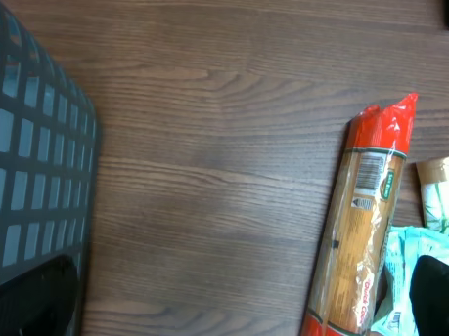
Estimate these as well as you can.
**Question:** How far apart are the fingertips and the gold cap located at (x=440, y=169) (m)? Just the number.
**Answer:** 0.33

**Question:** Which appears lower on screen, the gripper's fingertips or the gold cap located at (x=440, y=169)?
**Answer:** the gripper's fingertips

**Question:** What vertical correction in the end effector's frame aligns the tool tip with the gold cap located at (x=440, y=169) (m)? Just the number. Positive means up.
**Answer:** -0.09

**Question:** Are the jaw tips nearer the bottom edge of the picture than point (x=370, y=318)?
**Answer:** no

